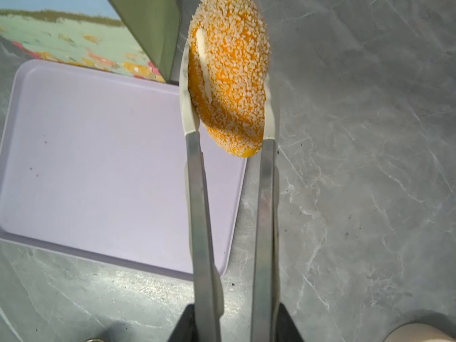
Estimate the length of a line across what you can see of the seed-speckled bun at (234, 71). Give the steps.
Actual size ~ 5.0 cm
Opposite edges: (189, 71), (267, 71)
Size in pixels = 267 - 189 = 78 px
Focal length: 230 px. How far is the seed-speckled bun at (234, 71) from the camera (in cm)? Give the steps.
Distance from the camera = focal length * actual size / size in pixels = 230 * 5.0 / 78 = 14.7 cm
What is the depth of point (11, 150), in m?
0.367
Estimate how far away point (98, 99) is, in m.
0.366
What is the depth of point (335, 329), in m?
0.350
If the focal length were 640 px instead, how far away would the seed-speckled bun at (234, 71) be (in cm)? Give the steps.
Distance from the camera = focal length * actual size / size in pixels = 640 * 5.0 / 78 = 41.0 cm
